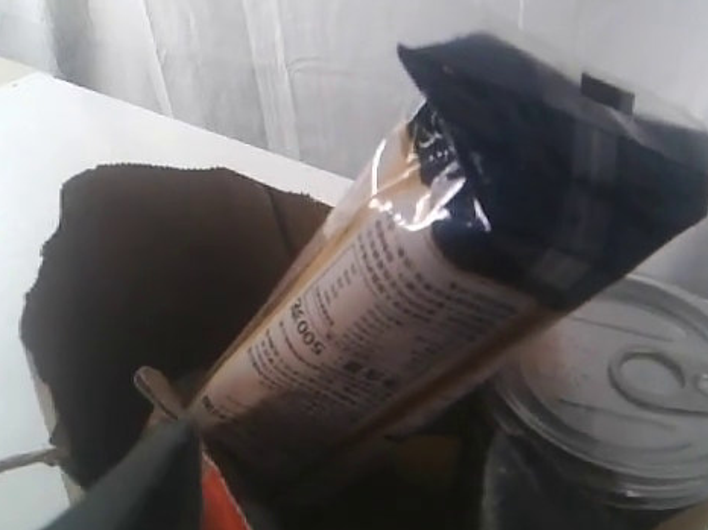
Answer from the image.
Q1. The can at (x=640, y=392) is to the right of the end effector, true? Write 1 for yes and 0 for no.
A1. 1

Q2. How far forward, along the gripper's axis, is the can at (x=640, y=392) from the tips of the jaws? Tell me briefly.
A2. About 75 millimetres.

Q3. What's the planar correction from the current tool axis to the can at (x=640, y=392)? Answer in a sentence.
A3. Move 79 millimetres to the right and 25 millimetres down.

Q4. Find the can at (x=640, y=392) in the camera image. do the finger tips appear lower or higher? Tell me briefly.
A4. The finger tips are lower in the camera image.

